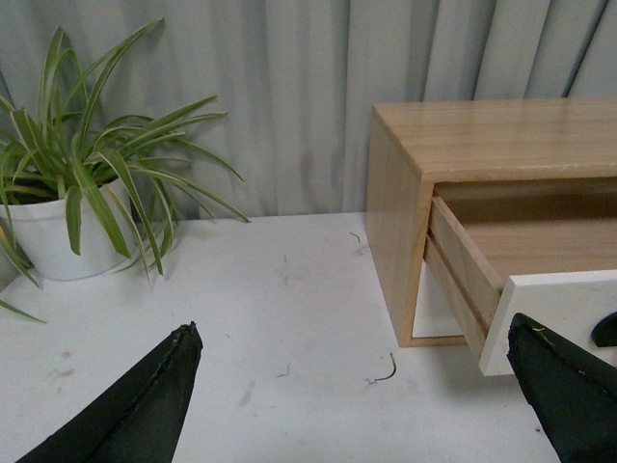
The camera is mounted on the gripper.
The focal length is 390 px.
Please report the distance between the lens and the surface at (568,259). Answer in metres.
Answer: 0.337 meters
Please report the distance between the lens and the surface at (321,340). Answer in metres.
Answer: 0.434 meters
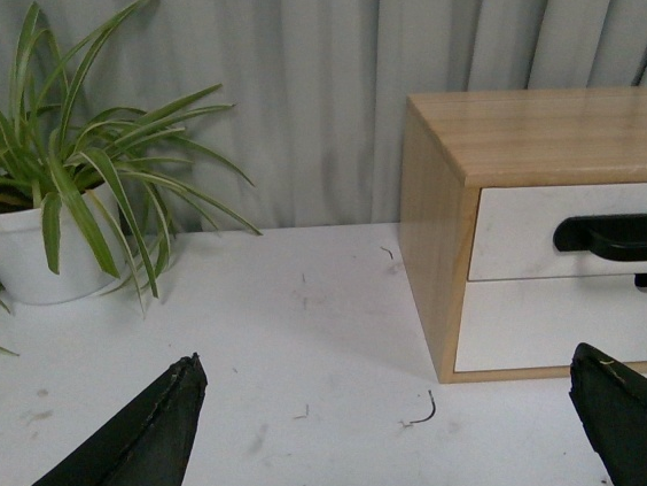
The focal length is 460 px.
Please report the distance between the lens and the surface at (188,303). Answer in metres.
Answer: 0.538 meters
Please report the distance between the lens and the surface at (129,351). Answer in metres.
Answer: 0.473 meters
